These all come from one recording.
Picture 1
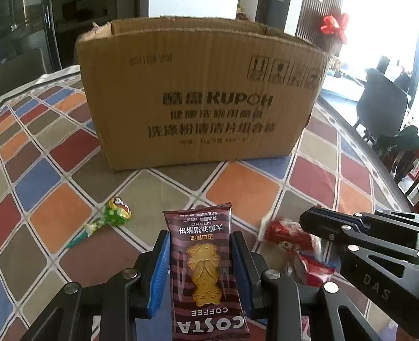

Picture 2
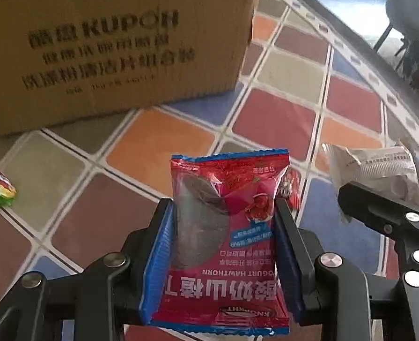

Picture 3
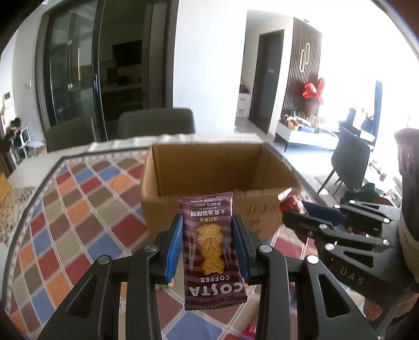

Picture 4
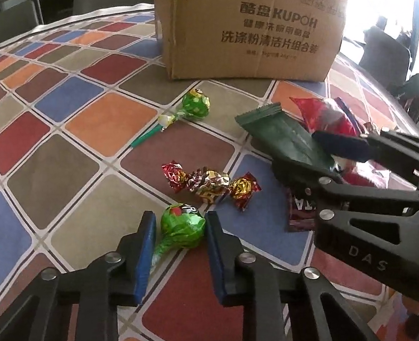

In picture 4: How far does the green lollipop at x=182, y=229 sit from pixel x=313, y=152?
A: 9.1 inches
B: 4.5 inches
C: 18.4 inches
B
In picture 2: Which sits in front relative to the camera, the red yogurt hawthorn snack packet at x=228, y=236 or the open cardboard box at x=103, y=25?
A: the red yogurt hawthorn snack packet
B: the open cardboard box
A
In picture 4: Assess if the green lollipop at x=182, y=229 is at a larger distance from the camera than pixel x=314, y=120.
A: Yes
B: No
B
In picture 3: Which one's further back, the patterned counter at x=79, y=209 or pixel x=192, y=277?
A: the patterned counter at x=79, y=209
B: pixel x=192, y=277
A
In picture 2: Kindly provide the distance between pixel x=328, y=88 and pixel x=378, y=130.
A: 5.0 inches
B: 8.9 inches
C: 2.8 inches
C
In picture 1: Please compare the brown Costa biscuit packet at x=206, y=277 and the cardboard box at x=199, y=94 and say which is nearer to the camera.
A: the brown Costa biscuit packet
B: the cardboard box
A
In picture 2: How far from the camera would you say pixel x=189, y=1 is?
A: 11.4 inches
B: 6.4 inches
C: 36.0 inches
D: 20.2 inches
B
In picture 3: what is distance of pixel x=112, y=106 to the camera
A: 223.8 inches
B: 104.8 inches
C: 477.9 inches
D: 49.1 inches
B
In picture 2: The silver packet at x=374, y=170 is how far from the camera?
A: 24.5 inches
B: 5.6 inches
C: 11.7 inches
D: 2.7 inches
B
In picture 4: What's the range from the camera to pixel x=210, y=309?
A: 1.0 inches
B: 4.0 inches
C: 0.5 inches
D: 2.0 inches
B
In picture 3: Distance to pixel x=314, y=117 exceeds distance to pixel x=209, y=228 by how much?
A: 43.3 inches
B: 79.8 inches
B
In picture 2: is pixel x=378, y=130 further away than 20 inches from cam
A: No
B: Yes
A
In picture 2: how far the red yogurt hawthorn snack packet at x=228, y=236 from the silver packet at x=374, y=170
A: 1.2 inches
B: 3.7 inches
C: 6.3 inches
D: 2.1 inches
B
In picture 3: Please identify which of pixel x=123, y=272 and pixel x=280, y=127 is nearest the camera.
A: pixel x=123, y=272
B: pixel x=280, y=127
A
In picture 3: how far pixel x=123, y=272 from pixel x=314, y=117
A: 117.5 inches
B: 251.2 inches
A
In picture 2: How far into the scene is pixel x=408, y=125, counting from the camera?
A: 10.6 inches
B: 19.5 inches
A
